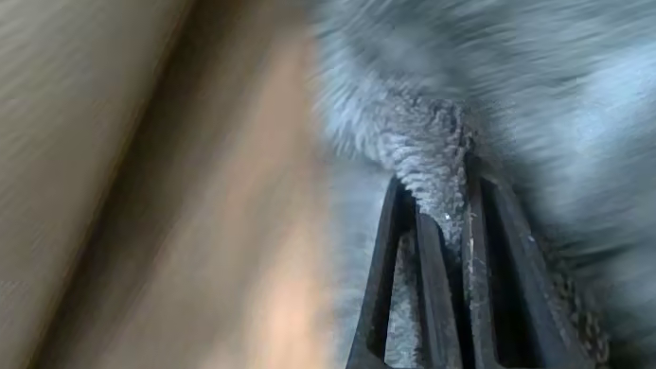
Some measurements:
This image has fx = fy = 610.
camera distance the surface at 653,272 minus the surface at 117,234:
-105 millimetres
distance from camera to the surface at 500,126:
153 millimetres
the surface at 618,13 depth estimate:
136 millimetres
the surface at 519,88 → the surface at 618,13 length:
29 millimetres
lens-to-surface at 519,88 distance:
151 millimetres
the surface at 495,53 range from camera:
152 millimetres
